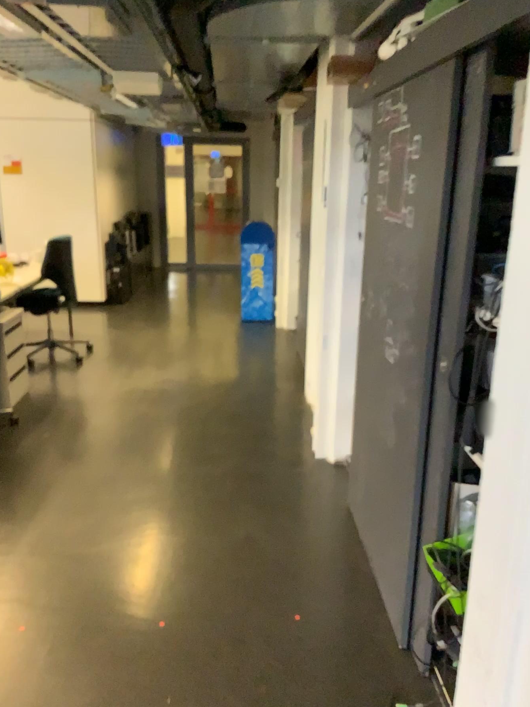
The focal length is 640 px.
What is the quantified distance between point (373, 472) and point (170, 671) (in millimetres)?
1068

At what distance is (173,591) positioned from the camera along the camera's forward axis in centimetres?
251

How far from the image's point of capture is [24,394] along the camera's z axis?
176 inches

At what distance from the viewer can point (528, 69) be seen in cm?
119

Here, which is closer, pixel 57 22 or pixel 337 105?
pixel 57 22

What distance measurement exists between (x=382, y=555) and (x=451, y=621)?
0.56 meters

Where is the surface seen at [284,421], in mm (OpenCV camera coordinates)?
(127, 451, 4251)

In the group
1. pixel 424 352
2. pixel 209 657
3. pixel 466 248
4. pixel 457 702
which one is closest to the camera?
pixel 457 702

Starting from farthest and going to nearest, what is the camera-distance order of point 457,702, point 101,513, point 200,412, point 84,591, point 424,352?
point 200,412
point 101,513
point 84,591
point 424,352
point 457,702

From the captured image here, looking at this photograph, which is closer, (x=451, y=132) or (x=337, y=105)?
(x=451, y=132)

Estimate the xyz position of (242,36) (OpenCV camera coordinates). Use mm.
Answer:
(-98, -1373, 2792)

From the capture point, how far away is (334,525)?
2.99 m

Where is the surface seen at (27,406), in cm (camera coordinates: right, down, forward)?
(-159, 36, 431)

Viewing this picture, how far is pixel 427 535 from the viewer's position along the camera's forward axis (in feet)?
6.71

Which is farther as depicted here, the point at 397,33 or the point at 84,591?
the point at 84,591

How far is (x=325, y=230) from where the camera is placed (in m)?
3.37

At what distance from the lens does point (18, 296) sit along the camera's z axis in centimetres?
460

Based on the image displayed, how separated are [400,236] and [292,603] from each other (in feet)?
4.67

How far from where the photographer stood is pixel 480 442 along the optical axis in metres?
1.78

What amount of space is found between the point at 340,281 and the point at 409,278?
117 cm

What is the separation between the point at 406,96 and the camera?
6.94 ft

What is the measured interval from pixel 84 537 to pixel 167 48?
2.26 meters

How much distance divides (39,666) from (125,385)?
8.93 feet
